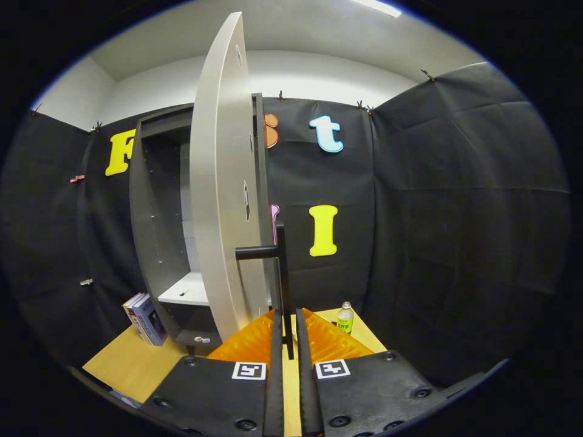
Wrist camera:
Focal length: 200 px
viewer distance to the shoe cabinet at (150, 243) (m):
0.476
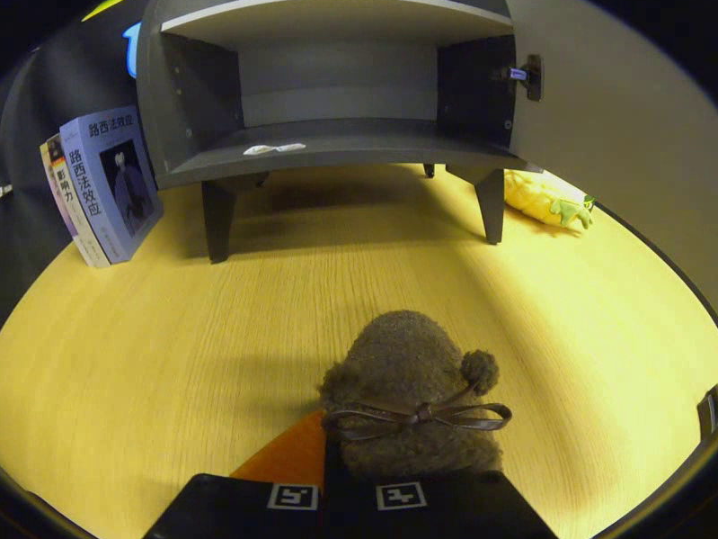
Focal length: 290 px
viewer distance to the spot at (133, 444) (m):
0.135
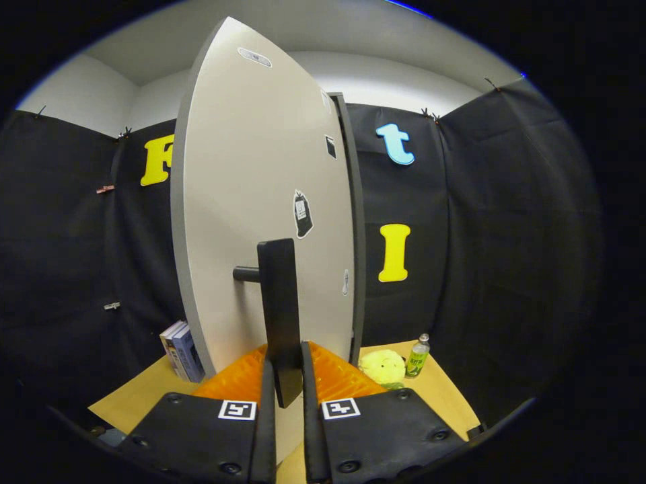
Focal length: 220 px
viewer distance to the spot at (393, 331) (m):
1.113
